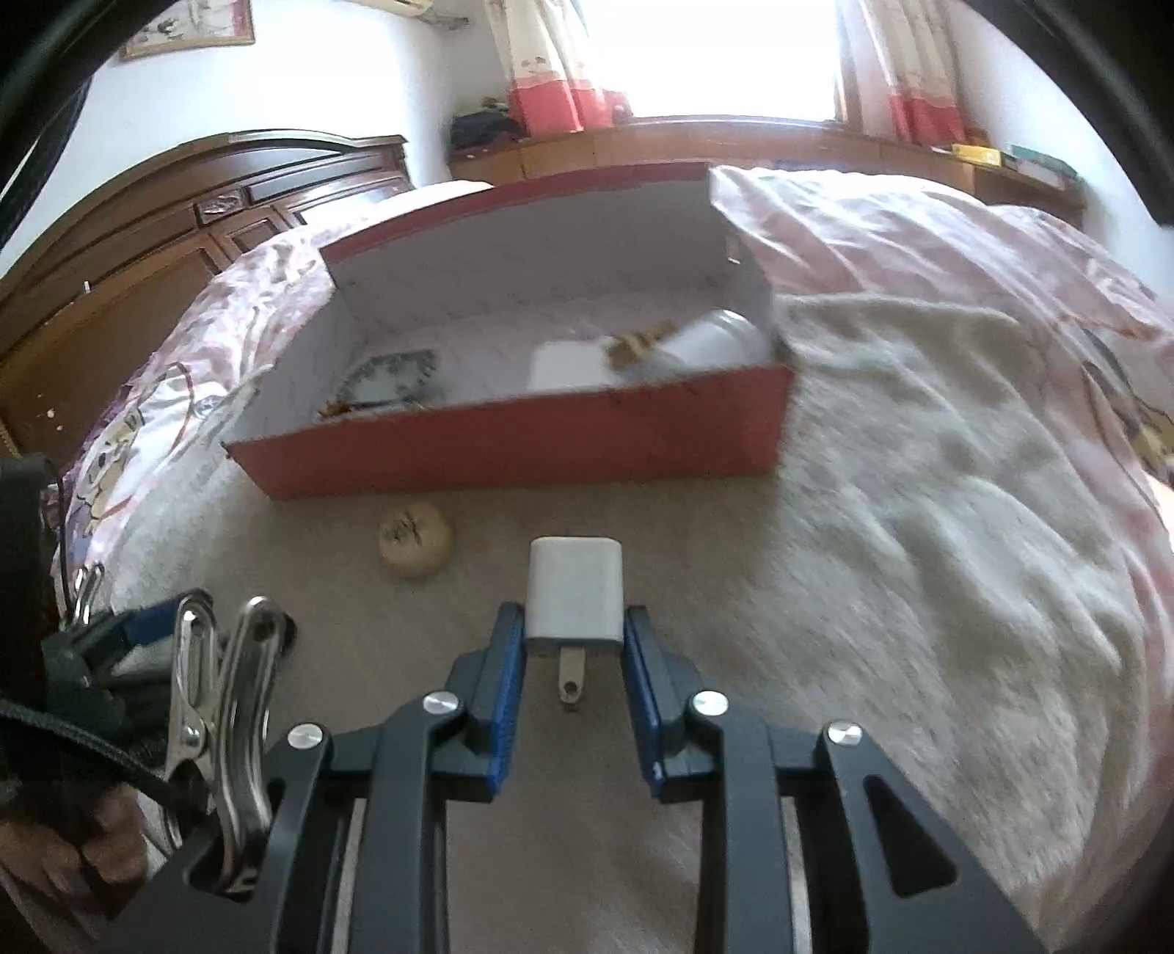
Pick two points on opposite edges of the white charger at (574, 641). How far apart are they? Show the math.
Real size ≈ 4.5 cm
Endpoints: (574, 536), (574, 706)
Size in the image = 706 − 536 = 170 px
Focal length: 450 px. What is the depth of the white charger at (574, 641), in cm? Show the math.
Distance = focal length × real size / size in the image = 450 × 4.5 / 170 = 11.9 cm
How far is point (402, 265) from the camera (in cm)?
26.9
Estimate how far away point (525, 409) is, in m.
0.15
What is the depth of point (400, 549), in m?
0.17
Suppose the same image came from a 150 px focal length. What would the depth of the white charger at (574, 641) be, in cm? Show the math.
Distance = focal length × real size / size in the image = 150 × 4.5 / 170 = 4.0 cm
